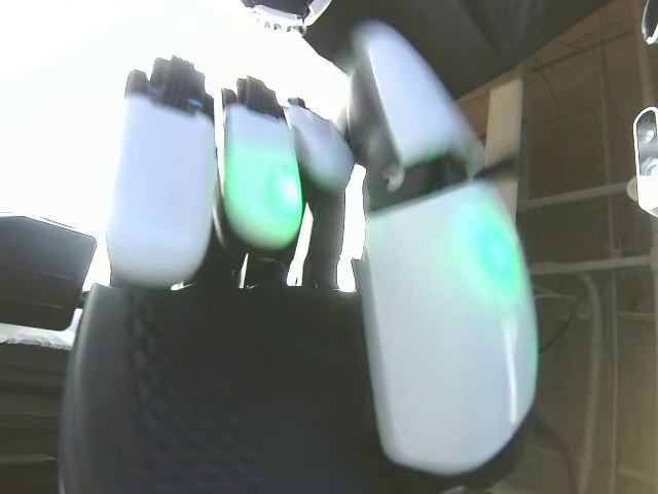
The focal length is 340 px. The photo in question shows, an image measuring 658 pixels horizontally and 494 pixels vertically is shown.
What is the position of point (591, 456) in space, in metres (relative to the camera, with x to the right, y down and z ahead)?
(1.305, 0.959, 1.722)

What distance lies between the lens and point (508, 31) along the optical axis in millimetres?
974

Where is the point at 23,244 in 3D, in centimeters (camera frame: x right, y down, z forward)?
(-21.5, -1.8, 22.5)

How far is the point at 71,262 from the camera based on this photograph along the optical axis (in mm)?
237

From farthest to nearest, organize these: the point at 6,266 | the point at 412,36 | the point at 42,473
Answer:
1. the point at 412,36
2. the point at 42,473
3. the point at 6,266

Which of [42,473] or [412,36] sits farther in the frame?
[412,36]

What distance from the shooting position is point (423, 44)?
1.028 meters

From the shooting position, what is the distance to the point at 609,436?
1.714 meters

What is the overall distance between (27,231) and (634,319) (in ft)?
8.130

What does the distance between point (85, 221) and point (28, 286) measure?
13.60 inches

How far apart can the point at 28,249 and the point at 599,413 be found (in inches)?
92.56

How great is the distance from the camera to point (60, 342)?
51.2 centimetres

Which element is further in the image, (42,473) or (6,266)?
(42,473)

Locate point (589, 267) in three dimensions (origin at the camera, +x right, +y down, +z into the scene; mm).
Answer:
(1439, -25, 1943)

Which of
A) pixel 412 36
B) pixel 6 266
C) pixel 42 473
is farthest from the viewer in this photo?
pixel 412 36

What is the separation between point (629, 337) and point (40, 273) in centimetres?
244.2

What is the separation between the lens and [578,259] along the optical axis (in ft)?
6.610

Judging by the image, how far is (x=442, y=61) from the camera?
3.481 ft

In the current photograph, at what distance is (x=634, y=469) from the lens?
5.294 ft

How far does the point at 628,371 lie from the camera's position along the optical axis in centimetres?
178.0

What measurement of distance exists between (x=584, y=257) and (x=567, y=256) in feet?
0.295

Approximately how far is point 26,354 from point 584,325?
240.1 cm
